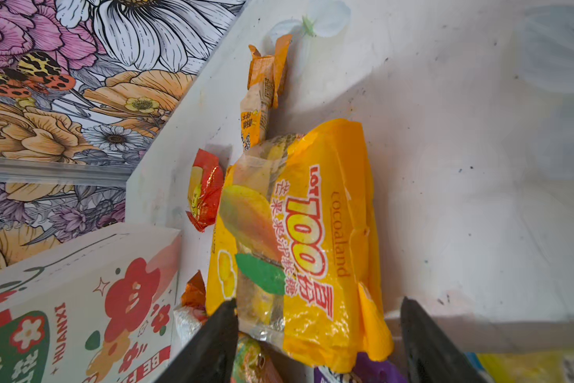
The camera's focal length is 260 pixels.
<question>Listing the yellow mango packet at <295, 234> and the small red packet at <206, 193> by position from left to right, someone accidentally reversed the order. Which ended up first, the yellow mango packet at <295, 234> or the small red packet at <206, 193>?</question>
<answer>The yellow mango packet</answer>
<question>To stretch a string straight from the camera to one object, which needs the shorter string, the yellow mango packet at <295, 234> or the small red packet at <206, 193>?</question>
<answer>The yellow mango packet</answer>
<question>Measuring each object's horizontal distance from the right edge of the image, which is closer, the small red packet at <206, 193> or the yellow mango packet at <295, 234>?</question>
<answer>The yellow mango packet</answer>
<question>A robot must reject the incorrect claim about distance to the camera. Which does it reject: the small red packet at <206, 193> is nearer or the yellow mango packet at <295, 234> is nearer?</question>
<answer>The small red packet is nearer</answer>
